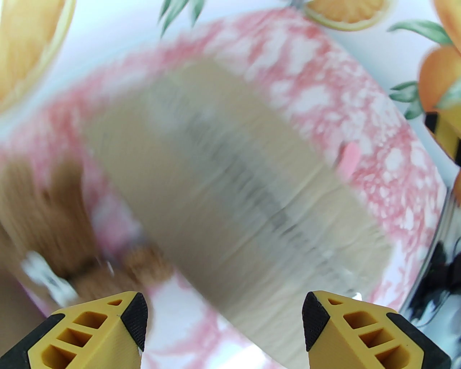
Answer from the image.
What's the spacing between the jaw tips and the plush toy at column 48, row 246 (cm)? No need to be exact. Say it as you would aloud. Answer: seventeen centimetres
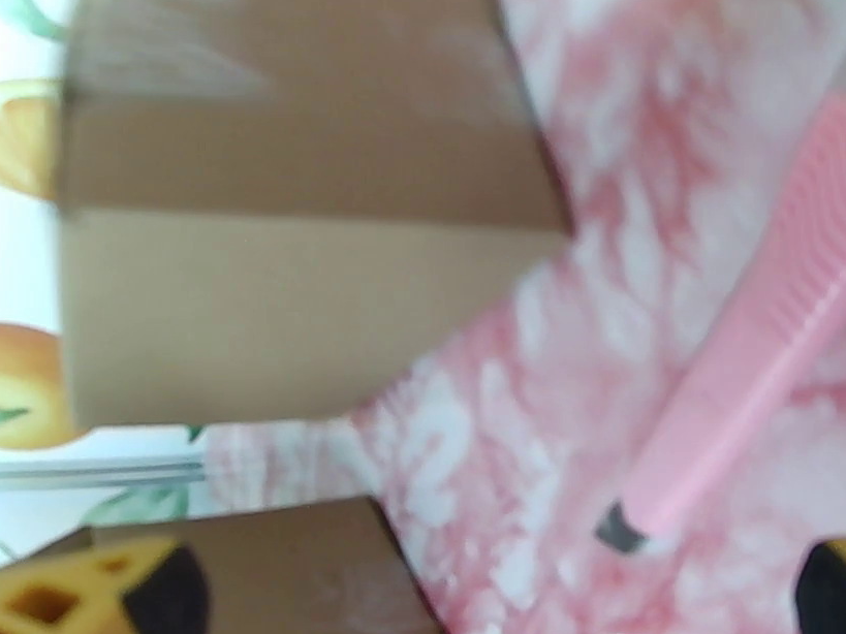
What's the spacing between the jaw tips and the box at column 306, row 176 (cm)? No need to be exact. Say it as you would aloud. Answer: thirteen centimetres
